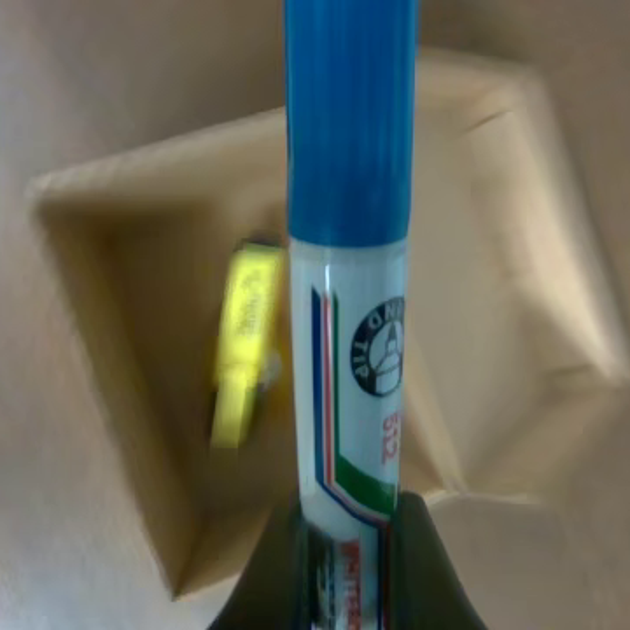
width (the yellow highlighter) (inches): 1.2
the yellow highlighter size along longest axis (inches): 5.0
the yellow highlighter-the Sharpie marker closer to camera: Sharpie marker
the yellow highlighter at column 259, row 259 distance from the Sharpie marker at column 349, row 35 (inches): 11.1
